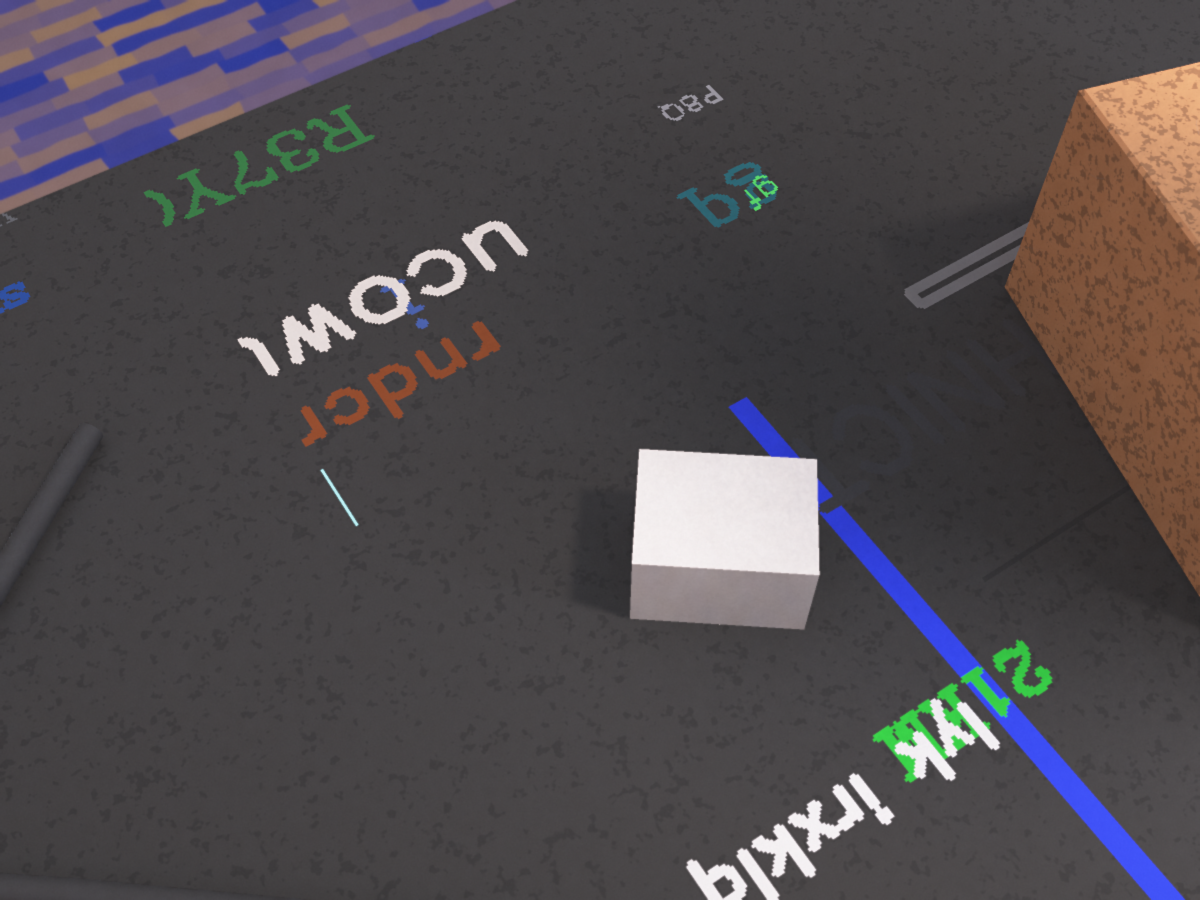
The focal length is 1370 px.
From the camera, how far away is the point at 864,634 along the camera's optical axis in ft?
0.990

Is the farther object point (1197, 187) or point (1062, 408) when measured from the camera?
point (1062, 408)

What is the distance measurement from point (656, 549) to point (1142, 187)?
0.127m

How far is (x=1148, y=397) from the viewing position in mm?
305

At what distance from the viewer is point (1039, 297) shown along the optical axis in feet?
1.115

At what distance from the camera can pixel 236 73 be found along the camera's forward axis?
1.289m

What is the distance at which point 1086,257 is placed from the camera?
31.5 cm

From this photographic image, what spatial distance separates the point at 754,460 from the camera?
0.974ft

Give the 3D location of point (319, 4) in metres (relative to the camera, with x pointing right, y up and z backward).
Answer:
(-0.275, 0.436, -1.343)

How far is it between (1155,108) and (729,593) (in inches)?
5.49

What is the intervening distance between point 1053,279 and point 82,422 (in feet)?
0.780

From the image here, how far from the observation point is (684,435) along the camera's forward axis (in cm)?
33.1

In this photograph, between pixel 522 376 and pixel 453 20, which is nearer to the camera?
pixel 522 376

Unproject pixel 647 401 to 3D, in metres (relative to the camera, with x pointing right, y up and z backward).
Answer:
(0.012, 0.012, -0.337)

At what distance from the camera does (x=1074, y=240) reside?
0.318 m

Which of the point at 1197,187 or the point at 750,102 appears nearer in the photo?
the point at 1197,187

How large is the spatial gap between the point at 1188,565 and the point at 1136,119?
9.9 centimetres
